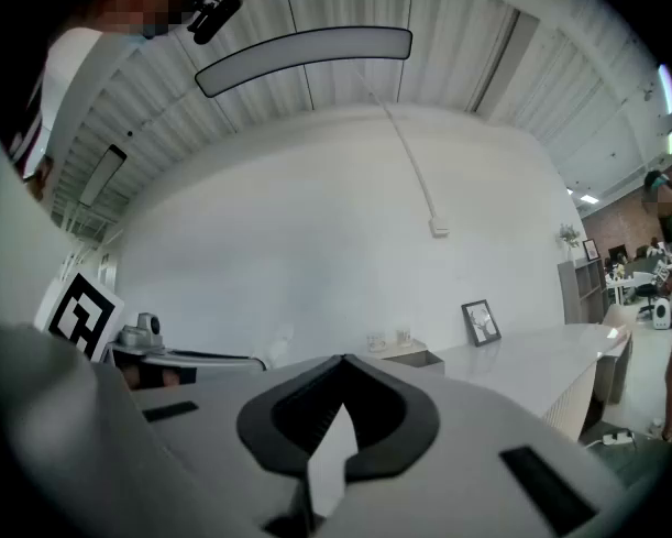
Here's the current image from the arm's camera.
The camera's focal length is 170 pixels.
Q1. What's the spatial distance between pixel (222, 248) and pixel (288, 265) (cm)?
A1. About 45.1 centimetres.

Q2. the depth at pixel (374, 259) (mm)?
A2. About 757 millimetres.

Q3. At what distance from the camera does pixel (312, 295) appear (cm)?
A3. About 75.4 centimetres.

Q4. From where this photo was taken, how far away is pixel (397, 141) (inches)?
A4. About 35.7 inches.

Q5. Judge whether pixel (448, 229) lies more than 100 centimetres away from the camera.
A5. No.

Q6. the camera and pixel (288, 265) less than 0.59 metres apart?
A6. No.

